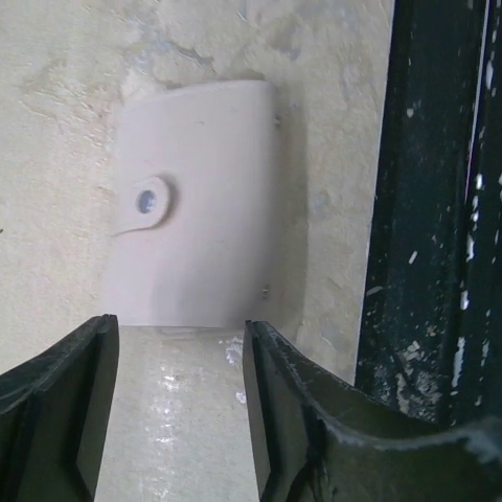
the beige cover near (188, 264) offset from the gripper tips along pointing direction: 4.1 cm.
